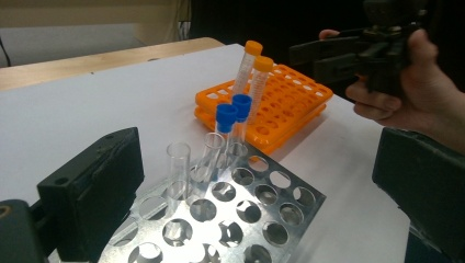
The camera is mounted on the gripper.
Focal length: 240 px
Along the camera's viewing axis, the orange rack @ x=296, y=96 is 386 millimetres out.
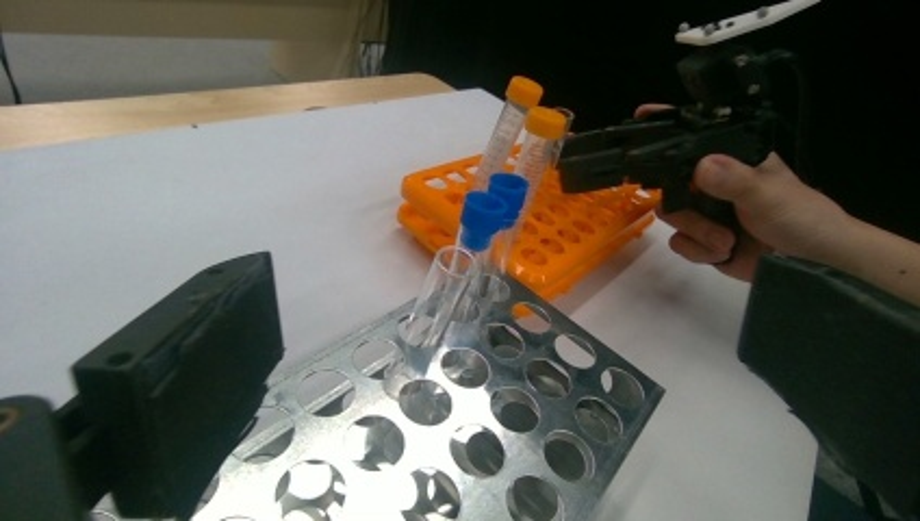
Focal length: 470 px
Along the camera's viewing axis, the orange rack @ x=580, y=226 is 344 millimetres out.
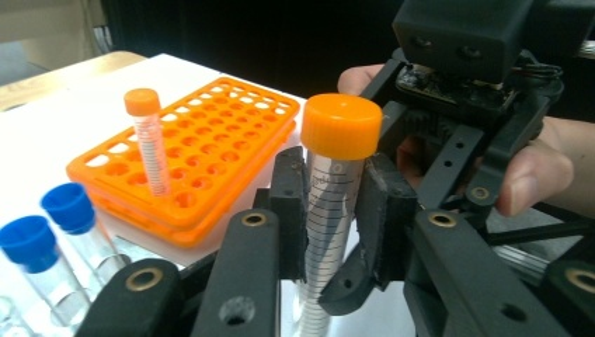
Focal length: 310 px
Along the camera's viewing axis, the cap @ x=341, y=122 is 79 millimetres out.
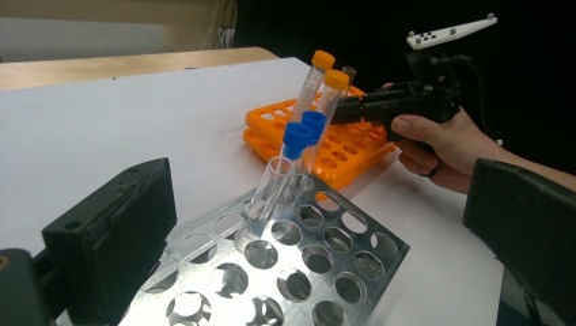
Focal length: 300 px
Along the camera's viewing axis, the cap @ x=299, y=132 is 179 millimetres out.
